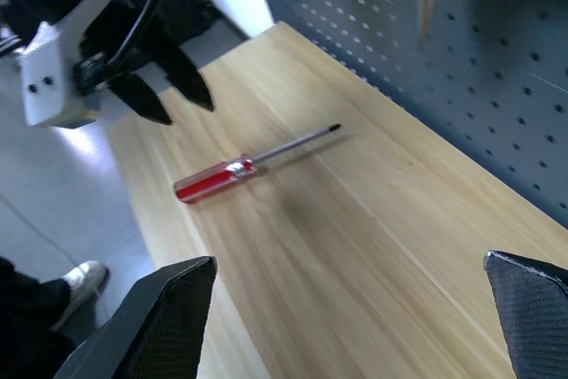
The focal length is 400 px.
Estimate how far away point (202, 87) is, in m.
0.314
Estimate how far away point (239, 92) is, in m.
0.476
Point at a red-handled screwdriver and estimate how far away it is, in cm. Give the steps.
Location: (216, 179)
Edge pixels: (177, 195), (340, 125)
Apparent span = sqrt((340 - 177)**2 + (195 - 125)**2) = 177 px
Real span ~ 17.5 cm
Depth = focal length * real span / apparent span = 400 * 17.5 / 177 = 39.5 cm
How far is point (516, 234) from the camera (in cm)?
28.5
